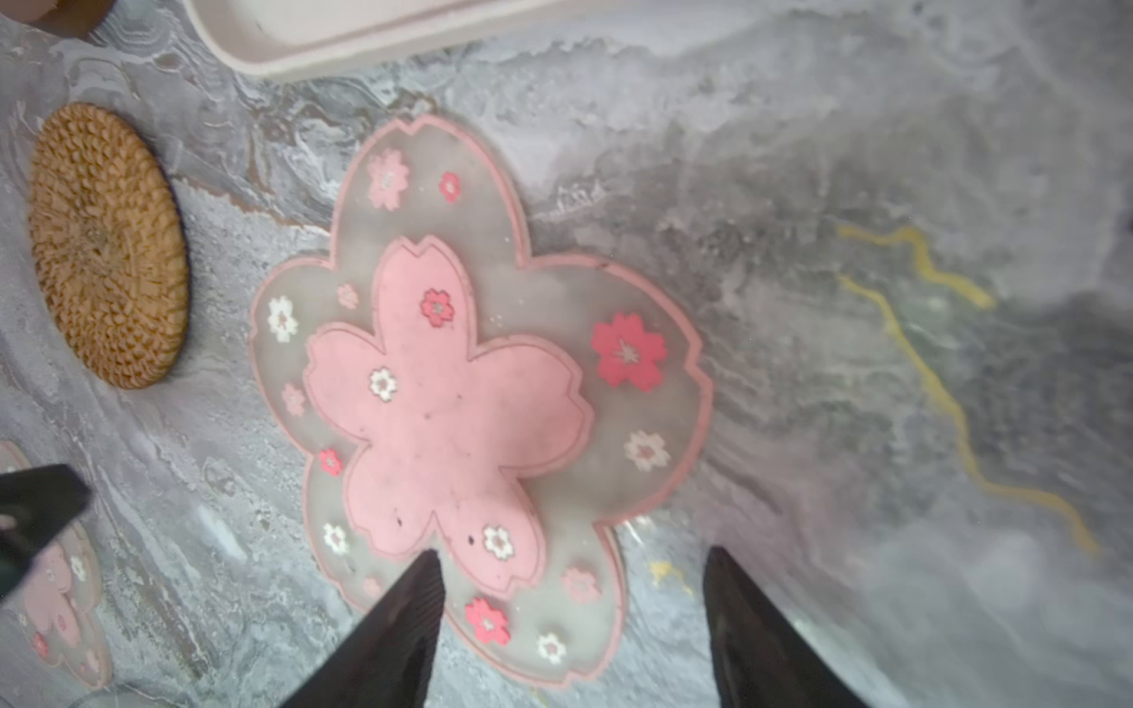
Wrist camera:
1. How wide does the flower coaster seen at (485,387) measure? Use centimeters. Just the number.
13.4
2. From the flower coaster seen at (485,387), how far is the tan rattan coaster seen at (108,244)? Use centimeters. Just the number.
17.9
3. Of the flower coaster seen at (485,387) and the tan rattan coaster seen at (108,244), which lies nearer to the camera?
flower coaster
